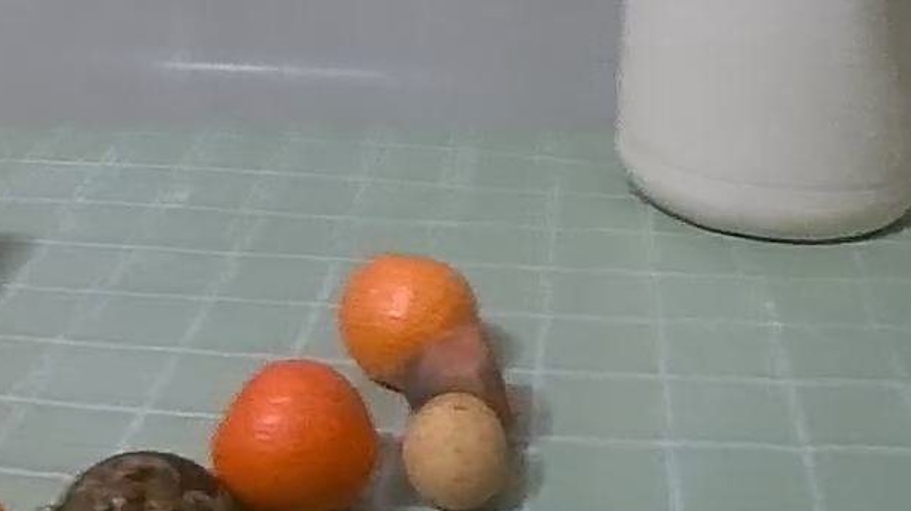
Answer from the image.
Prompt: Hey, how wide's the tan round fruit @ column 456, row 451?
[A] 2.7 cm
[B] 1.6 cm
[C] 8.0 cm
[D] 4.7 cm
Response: A

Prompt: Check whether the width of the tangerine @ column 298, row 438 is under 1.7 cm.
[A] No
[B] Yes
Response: A

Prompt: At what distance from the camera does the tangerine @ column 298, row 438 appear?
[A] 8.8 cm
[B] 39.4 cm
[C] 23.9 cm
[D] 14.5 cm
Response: C

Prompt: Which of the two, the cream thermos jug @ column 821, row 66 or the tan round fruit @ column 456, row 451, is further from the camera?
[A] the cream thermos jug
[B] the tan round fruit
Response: A

